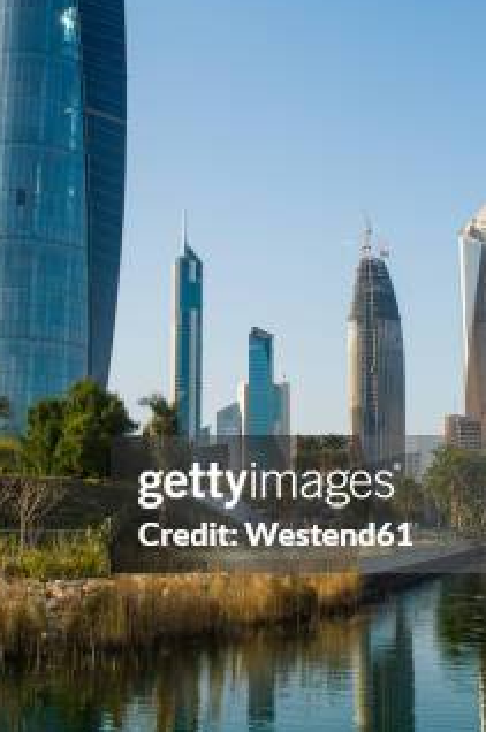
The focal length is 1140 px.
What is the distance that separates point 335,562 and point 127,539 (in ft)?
36.5

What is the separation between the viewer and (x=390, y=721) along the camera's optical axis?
2178 cm

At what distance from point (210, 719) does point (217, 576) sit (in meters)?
13.6

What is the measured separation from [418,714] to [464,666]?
6.58 m

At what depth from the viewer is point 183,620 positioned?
30292mm

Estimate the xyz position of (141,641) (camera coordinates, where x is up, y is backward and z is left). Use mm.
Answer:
(-6686, -28478, 2478)

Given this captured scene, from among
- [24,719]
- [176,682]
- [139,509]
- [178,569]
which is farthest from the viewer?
[139,509]

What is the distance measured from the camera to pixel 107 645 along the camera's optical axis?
27.5m

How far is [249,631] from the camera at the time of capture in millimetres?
32175

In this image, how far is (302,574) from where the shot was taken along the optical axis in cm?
4132

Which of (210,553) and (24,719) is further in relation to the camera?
(210,553)

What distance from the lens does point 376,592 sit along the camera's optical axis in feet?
157

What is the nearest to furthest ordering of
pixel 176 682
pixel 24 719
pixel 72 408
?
pixel 24 719 < pixel 176 682 < pixel 72 408

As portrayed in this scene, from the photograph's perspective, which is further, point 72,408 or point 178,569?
point 72,408

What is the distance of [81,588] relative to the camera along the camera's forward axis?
105 feet

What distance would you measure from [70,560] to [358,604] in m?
10.7

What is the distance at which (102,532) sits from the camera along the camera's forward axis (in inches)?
1879

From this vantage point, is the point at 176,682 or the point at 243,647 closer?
the point at 176,682

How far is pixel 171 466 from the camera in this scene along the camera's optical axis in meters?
66.1

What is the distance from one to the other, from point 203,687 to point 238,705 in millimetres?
1981

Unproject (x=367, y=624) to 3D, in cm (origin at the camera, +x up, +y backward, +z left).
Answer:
(-826, -3748, -396)

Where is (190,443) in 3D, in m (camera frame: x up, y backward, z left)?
(-4.82, -72.17, 3.33)

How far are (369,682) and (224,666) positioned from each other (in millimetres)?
3533
